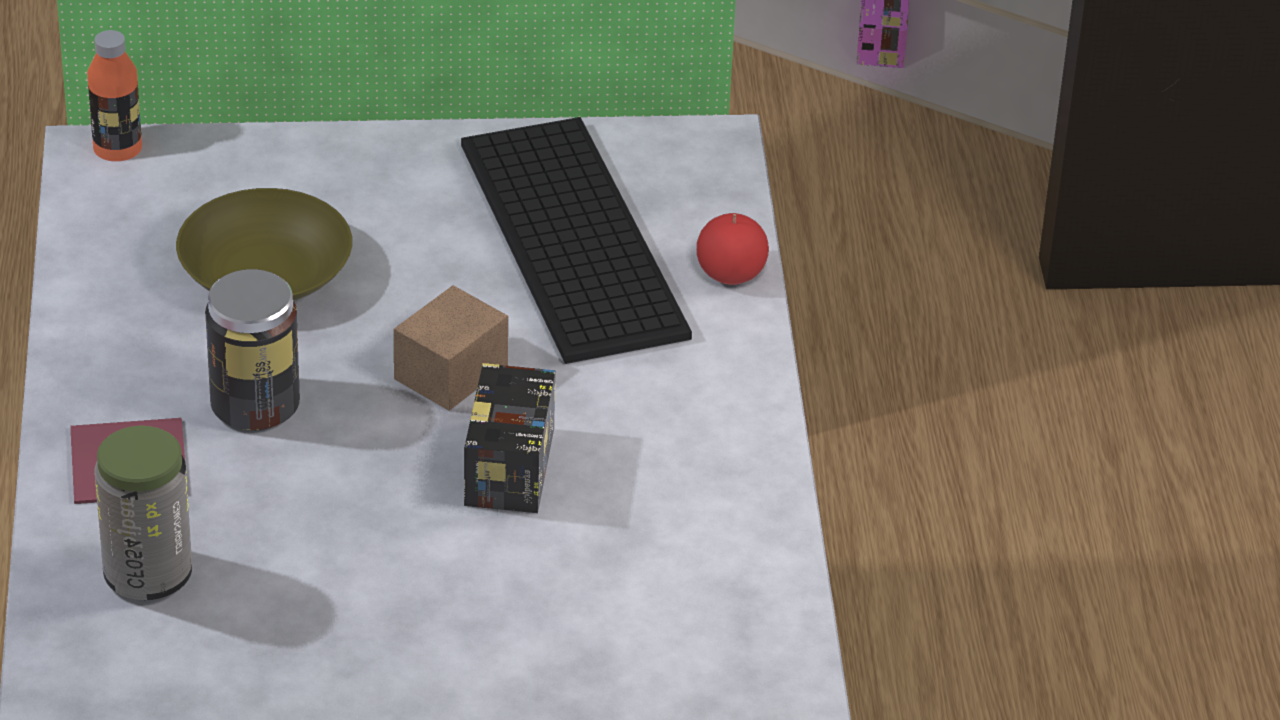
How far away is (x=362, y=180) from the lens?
12.698 ft

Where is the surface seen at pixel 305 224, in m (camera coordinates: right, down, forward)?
(-0.335, -0.136, 3.786)

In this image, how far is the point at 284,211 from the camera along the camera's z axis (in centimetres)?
379.3

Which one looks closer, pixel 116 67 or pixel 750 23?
pixel 116 67

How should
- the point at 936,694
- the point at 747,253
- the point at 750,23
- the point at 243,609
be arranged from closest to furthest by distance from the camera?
the point at 243,609, the point at 747,253, the point at 936,694, the point at 750,23

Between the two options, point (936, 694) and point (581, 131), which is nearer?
point (581, 131)

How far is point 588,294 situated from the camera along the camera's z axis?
3.719 m

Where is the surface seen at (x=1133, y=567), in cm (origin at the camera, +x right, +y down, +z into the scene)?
(60.7, 25.5, 465.0)

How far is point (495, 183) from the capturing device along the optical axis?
384.6 centimetres

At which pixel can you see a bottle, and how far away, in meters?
[114,100], 3.829 meters

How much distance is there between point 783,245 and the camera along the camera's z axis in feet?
16.734

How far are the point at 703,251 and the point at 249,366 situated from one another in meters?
0.490

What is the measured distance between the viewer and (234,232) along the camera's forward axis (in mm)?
3782

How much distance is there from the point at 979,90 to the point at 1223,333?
0.582m

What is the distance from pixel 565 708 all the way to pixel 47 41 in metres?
2.343

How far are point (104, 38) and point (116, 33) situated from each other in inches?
0.56

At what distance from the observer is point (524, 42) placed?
14.160 ft

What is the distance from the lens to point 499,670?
3.351 metres
